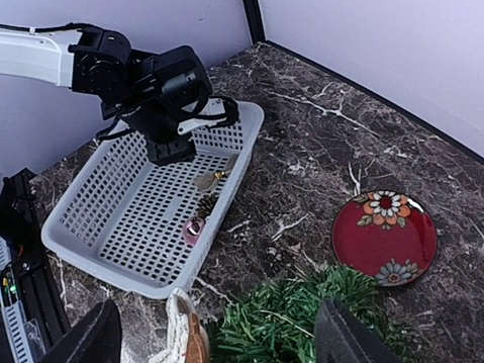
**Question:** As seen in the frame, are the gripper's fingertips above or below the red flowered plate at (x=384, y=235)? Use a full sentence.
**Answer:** The gripper's fingertips appear below the red flowered plate at (x=384, y=235) in the frame.

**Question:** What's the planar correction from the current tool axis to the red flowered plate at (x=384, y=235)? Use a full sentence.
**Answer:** In gripper coordinates, pointing the fingers straight at the red flowered plate at (x=384, y=235) calls for a shift of 241 mm right and 225 mm down.

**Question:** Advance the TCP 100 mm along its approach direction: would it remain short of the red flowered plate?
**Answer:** Yep

